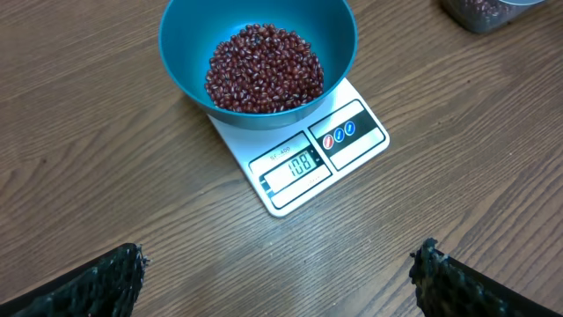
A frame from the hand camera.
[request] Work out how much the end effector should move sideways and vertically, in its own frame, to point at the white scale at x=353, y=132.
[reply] 0.075 m right; 0.036 m down
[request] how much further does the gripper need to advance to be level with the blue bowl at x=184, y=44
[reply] 0.211 m
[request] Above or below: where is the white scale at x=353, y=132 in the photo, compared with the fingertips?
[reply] above
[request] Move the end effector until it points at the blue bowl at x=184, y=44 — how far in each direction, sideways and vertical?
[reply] 0.091 m left; 0.052 m up
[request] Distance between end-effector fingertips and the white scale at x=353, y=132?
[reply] 0.231 m
